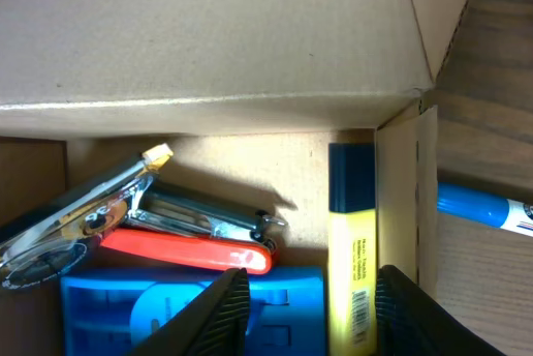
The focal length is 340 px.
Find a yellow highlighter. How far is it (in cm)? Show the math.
Position in the image: (352, 263)
Edges: (328, 250), (375, 249)
Apparent size = sqrt((375 - 328)^2 + (250 - 249)^2) = 47 px
Actual size: about 2.3 cm
Depth = focal length * actual size / apparent size = 340 * 2.3 / 47 = 16.6 cm
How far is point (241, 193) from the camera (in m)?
0.188
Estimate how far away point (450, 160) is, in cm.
17.5
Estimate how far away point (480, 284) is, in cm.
17.7
